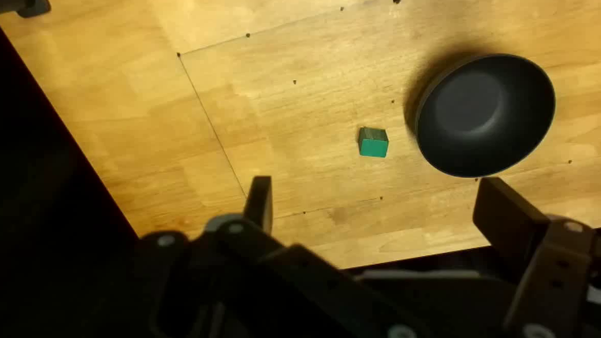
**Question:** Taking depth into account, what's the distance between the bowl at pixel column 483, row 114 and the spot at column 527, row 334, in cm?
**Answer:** Roughly 53 cm in a straight line.

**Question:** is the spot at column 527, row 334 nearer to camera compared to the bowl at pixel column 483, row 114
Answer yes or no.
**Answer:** yes

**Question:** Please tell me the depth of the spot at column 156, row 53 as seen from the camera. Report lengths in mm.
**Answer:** Looks like 544 mm.

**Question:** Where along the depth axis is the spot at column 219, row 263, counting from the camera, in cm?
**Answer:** Somewhere near 11 cm.

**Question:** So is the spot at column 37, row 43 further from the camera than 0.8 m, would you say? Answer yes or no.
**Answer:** no

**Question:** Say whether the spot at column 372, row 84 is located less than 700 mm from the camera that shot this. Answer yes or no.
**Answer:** yes

